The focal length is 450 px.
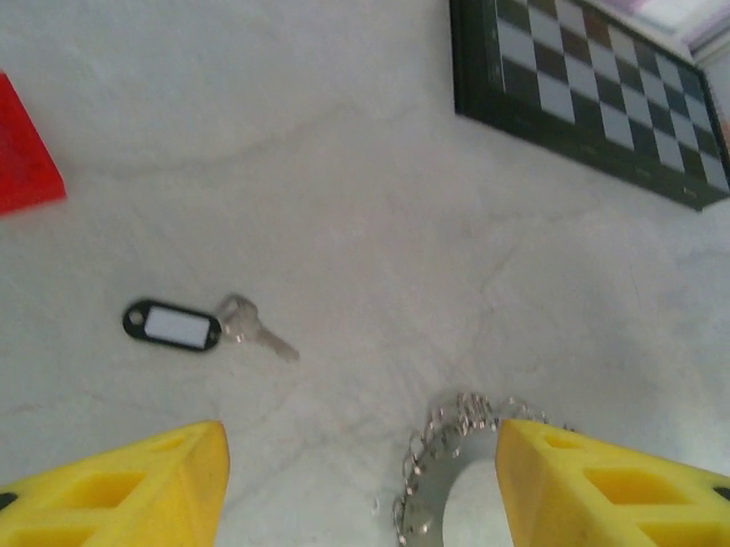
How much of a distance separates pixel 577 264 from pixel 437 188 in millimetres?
153

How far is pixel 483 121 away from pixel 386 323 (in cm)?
21.3

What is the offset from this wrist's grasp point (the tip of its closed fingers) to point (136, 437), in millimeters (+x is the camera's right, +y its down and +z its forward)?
(-107, 42, 119)

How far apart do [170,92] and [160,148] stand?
0.041 meters

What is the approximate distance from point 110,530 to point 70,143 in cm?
24.5

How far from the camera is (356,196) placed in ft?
1.024

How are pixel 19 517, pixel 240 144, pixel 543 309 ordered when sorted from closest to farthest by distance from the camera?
1. pixel 19 517
2. pixel 240 144
3. pixel 543 309

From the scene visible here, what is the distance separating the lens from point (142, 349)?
0.737 ft

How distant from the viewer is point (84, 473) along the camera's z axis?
70 mm

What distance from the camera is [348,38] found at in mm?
356

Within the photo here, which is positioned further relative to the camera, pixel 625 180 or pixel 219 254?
pixel 625 180

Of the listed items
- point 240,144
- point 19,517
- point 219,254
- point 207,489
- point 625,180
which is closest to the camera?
point 19,517

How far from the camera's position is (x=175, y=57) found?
28.3 cm

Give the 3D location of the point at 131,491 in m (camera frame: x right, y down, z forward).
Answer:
(-0.037, 0.035, 0.072)

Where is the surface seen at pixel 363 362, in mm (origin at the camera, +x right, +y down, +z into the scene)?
(3, 54, 276)

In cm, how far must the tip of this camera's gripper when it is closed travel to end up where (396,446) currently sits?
19.0

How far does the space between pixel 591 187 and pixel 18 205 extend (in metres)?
0.459

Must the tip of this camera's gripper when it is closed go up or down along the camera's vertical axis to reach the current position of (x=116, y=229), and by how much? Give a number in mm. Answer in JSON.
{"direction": "up", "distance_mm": 59}

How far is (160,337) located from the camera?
227mm

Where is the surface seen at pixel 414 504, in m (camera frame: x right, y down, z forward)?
(0.033, 0.135, 0.262)

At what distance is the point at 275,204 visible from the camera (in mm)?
283

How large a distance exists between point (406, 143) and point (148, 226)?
0.200 meters

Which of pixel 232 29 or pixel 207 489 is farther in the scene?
pixel 232 29

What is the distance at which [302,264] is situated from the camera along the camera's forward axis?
278 millimetres

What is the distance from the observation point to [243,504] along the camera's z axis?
8.79 inches

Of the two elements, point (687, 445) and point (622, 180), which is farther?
point (622, 180)

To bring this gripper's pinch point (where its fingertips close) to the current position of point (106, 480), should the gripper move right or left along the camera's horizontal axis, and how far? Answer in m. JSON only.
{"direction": "left", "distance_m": 0.042}
